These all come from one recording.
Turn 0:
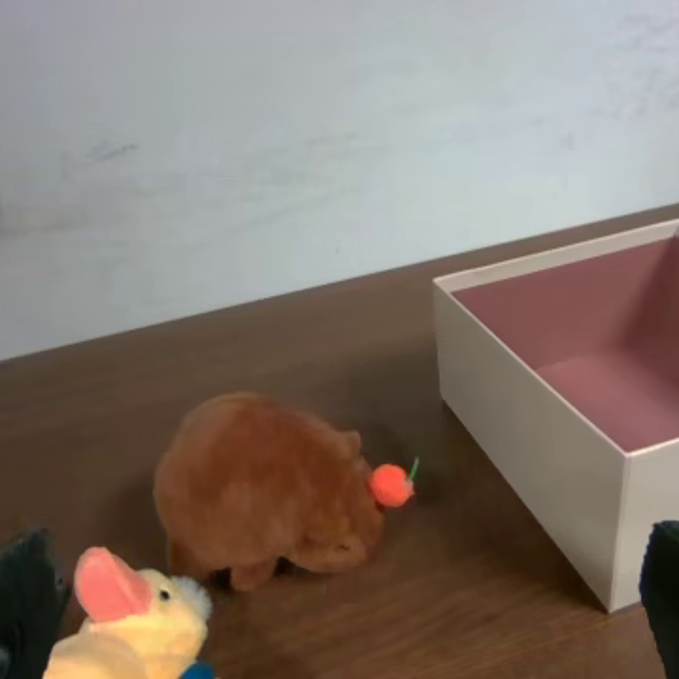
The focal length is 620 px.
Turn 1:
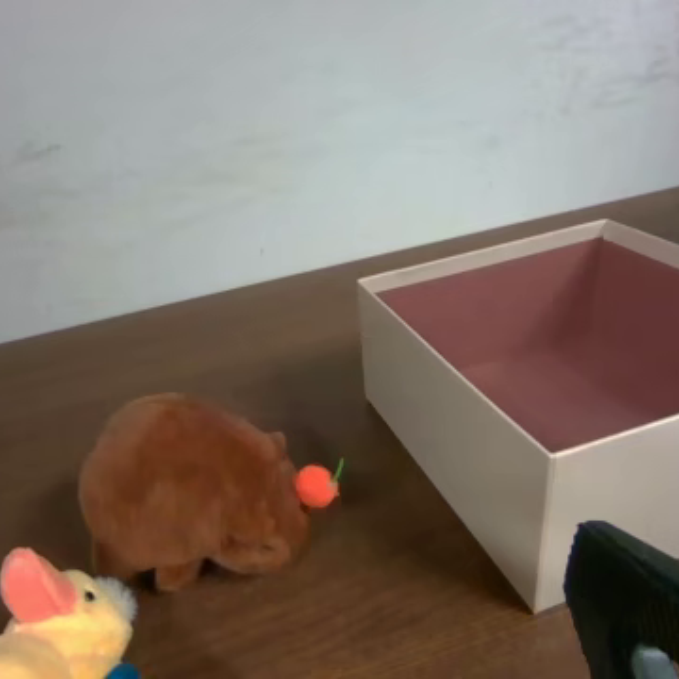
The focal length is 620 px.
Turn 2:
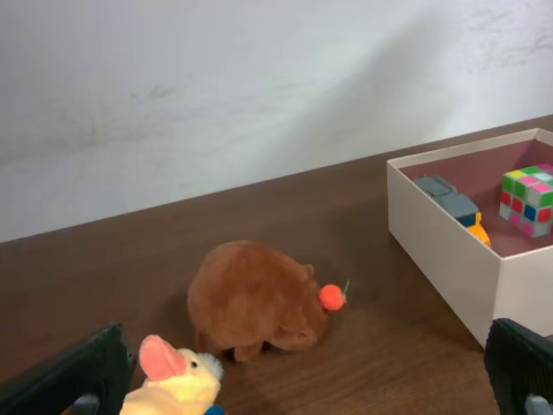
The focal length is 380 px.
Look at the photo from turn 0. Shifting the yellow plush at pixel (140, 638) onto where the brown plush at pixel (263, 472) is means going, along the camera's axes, 1.7 in to the right, 2.2 in up and 1.7 in forward.
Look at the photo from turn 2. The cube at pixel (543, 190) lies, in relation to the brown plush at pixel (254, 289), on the right side of it in the image.
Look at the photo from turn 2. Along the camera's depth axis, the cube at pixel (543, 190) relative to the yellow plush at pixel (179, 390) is farther.
